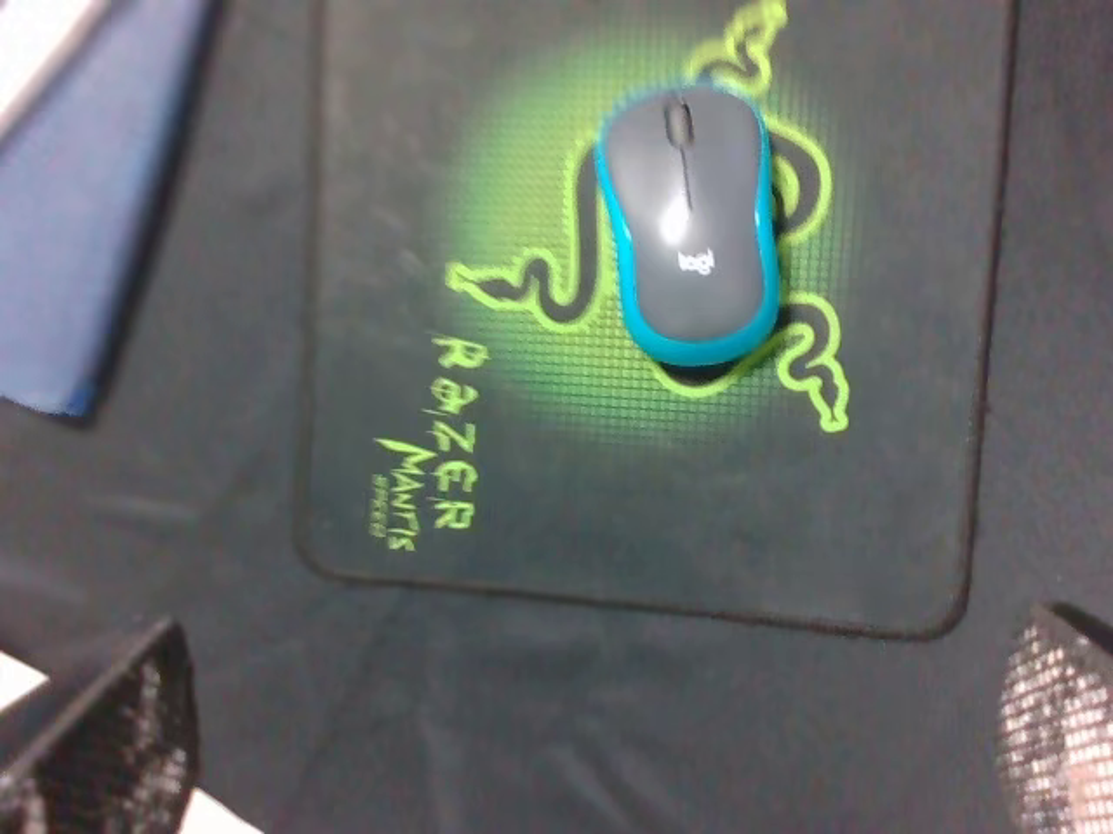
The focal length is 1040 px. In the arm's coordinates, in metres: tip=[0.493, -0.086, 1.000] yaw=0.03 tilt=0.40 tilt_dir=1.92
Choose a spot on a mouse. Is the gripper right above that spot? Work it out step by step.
Mouse: at (687, 225)
Spot straight below the gripper: (662, 491)
Offset right in the picture ≈ 0.011 m
Offset up in the picture ≈ 0.093 m
Picture right, in the arm's axes = (cos(yaw), sin(yaw)) = (cos(0.03), sin(0.03)) = (1.000, 0.030)
Picture up, in the arm's axes = (-sin(yaw), cos(yaw)) = (-0.030, 1.000)
Move = offset right × picture right + offset up × picture up = 0.011 × (1.000, 0.030) + 0.093 × (-0.030, 1.000) = (0.008, 0.093) m
Goal = tip + move = (0.493, -0.086) + (0.008, 0.093) = (0.501, 0.007) m
Distance to move = √(0.008² + 0.093²) = 0.093 m
Lined up (within 0.02 m)? 0.093 ≥ 0.02, so no
